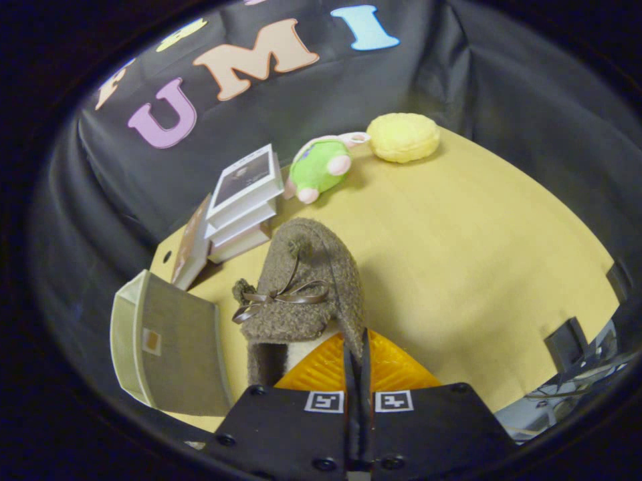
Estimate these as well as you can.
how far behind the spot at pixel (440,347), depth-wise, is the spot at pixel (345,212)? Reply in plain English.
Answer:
Measured from the camera, the spot at pixel (345,212) sits behind the spot at pixel (440,347) by 21.7 cm.
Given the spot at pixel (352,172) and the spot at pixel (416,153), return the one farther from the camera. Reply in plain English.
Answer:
Ranking the spot at pixel (352,172) and the spot at pixel (416,153) by depth, the farther comes out as the spot at pixel (352,172).
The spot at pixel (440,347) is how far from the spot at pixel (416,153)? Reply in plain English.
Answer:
Going straight from the spot at pixel (416,153) to the spot at pixel (440,347) covers 41.8 cm.
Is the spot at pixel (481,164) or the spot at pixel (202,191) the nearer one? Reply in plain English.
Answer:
Between the spot at pixel (481,164) and the spot at pixel (202,191), the one closer to the camera is the spot at pixel (481,164).
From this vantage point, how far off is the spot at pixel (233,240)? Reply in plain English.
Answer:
The z-distance from the camera to the spot at pixel (233,240) is 44.1 cm.
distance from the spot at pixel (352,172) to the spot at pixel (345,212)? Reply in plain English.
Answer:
A string stretched from the spot at pixel (352,172) to the spot at pixel (345,212) would measure 14.9 cm.
